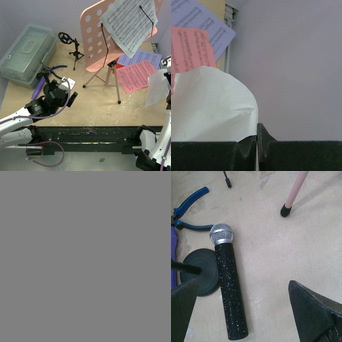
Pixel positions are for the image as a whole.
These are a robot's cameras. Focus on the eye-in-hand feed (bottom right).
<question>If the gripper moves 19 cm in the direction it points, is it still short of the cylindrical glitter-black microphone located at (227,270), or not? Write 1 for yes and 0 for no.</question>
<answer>0</answer>
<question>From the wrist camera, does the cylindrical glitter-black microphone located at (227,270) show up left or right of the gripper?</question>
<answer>left</answer>
